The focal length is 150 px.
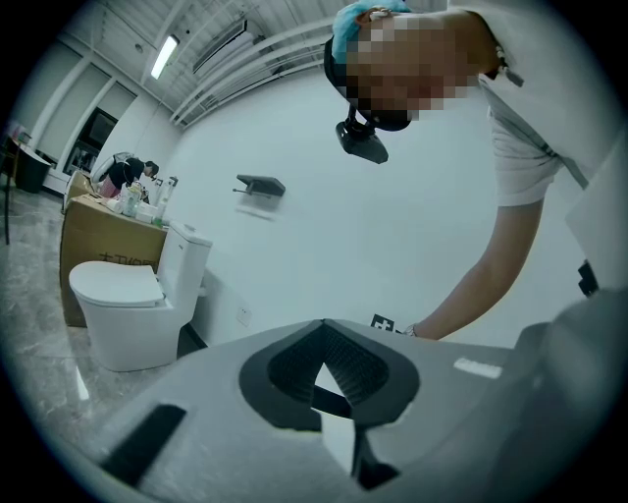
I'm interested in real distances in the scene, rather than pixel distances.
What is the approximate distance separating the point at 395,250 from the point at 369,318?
261 millimetres

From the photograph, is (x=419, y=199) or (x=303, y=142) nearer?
(x=419, y=199)

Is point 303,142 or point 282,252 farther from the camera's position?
point 303,142

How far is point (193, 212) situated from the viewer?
1006 millimetres

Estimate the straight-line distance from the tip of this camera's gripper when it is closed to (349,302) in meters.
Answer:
0.437

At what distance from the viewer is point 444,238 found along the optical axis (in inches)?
17.37

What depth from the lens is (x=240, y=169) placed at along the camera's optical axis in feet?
2.914

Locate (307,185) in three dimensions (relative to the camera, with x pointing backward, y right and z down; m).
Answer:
(-0.670, -0.048, -0.295)

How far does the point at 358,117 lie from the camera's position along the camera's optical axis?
2.211ft

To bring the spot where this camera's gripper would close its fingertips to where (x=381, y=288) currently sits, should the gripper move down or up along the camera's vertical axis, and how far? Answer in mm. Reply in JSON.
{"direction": "down", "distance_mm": 89}

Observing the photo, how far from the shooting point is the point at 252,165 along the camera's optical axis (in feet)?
2.793

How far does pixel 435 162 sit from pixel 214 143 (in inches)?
76.77

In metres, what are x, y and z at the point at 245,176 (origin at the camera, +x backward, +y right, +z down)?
(-0.702, -0.384, -0.380)

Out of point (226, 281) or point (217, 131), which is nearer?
point (226, 281)

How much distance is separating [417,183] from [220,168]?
136.2cm

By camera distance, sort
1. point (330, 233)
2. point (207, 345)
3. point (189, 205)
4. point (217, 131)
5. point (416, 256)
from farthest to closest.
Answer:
point (217, 131) → point (189, 205) → point (207, 345) → point (330, 233) → point (416, 256)

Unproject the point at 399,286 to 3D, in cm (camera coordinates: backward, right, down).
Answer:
(-46.6, 28.3, 13.5)

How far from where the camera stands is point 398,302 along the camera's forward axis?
17.93 inches

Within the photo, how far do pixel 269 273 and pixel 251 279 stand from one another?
10.8 centimetres

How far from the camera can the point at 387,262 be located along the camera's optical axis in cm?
49.6

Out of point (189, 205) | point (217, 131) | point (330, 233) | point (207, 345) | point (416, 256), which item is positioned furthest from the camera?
point (217, 131)

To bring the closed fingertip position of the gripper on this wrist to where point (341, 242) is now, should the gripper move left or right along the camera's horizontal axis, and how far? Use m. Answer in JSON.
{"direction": "right", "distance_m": 0.085}

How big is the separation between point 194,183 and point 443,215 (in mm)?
1895

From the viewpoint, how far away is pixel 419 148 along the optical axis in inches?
20.92

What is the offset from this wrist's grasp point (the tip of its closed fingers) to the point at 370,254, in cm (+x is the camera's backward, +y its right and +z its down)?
(-41.0, 18.3, -2.6)

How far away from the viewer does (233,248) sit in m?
0.747

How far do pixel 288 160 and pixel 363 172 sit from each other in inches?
16.63
